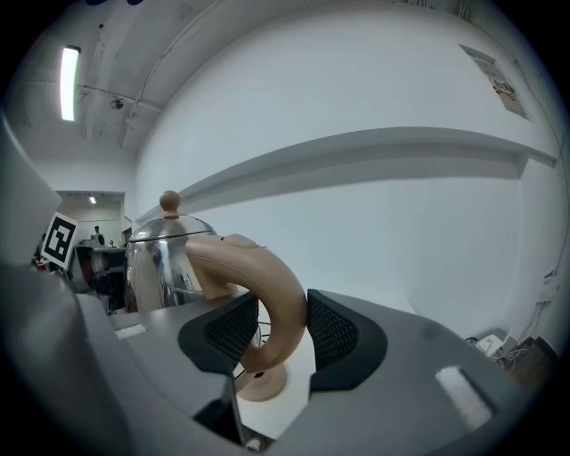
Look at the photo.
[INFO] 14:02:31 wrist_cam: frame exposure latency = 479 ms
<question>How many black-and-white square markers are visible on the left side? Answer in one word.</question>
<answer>One</answer>
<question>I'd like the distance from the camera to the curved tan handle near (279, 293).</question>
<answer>approx. 8.1 cm</answer>
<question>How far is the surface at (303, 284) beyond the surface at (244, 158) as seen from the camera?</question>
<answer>approx. 11.6 cm</answer>
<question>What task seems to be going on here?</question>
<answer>The gripper seems to be grasping a kettle by its handle, perhaps to lift or move it.</answer>
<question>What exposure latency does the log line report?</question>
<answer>479 ms</answer>
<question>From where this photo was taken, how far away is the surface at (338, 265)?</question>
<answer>approx. 54.5 cm</answer>
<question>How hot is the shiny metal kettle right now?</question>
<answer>Can't tell from the photo.</answer>
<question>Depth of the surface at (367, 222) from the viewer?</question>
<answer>approx. 47.9 cm</answer>
